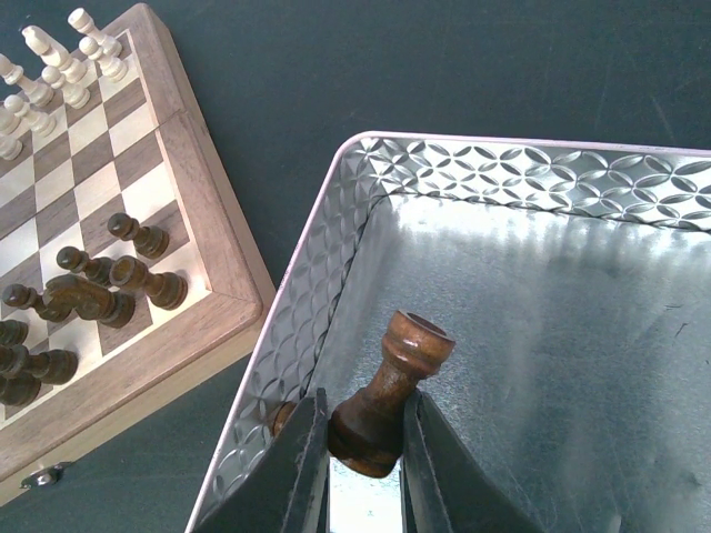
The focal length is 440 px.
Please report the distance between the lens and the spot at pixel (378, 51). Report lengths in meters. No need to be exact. 0.25 m
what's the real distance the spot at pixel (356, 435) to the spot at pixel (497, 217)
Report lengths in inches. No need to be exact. 5 in
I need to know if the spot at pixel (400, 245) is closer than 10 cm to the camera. No
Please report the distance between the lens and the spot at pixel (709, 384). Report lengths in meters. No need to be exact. 0.14 m
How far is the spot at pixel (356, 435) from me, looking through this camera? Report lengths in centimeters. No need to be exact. 9 cm
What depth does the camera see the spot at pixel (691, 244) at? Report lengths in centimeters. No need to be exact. 15 cm
